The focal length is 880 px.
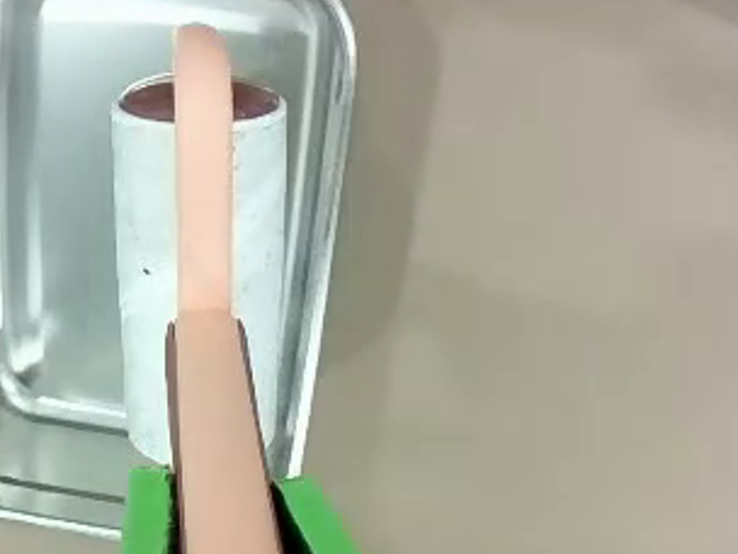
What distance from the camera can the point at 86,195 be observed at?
28.0 centimetres

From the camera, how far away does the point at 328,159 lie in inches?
8.66

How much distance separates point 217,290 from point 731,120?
0.19 meters

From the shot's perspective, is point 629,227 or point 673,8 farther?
point 629,227

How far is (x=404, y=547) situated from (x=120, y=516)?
0.395 feet

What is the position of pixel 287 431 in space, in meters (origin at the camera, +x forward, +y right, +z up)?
(0.258, -0.024, -0.046)

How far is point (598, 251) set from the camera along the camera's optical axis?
0.29 meters

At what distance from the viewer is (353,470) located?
0.32 meters

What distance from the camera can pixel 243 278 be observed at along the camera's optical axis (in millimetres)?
210

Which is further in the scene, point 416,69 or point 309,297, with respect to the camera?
point 416,69

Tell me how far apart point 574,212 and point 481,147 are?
38 mm

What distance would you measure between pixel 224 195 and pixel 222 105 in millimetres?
19

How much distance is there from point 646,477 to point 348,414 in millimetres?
120

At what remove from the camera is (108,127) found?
10.67 inches

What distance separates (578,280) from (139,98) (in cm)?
16.1

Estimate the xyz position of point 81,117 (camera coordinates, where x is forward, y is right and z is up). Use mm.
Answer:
(270, -91, 52)

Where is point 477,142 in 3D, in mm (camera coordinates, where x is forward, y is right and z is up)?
(275, 35, 42)

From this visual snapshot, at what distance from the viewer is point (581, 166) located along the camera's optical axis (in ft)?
0.91

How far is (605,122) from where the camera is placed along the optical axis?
0.894ft

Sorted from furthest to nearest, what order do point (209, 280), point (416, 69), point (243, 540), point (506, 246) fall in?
point (506, 246), point (416, 69), point (209, 280), point (243, 540)

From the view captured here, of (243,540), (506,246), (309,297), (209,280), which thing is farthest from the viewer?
(506,246)

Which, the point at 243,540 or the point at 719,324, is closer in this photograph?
the point at 243,540

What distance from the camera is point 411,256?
11.42 inches
